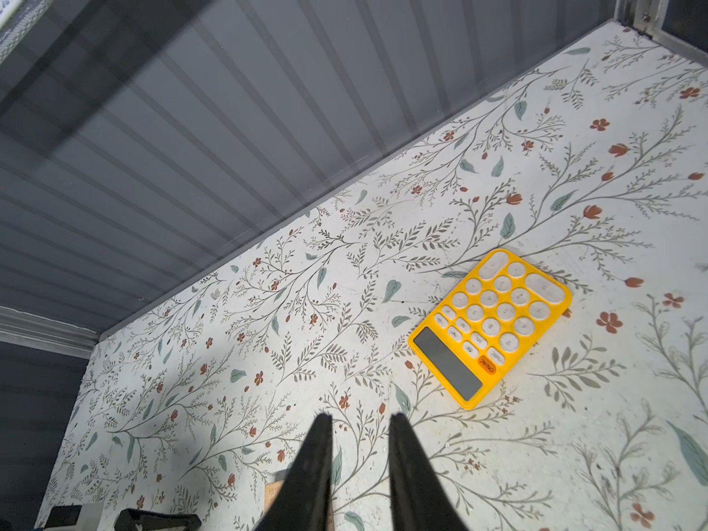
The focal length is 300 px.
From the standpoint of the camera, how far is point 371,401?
324 millimetres

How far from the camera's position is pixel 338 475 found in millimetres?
309

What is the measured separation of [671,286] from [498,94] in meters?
0.31

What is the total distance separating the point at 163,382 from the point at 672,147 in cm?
73.9

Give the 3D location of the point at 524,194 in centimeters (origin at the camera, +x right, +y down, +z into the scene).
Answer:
(19.5, -7.7, 33.3)

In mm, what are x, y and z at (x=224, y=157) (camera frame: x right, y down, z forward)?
(-200, -157, 463)

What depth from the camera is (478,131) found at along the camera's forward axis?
0.40 m

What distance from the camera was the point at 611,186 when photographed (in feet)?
0.95

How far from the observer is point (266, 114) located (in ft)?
1.39

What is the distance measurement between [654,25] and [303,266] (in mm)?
569

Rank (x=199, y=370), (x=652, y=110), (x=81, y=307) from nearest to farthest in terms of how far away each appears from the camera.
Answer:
1. (x=652, y=110)
2. (x=199, y=370)
3. (x=81, y=307)

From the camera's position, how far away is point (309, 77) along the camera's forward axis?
1.295 feet

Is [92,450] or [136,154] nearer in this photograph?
[136,154]

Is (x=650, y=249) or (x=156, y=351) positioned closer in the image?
(x=650, y=249)

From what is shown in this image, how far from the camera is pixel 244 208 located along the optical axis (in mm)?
546

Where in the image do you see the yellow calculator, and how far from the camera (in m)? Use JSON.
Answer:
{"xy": [489, 326], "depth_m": 0.279}

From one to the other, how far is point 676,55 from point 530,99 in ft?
0.45

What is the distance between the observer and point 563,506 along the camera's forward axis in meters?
0.22
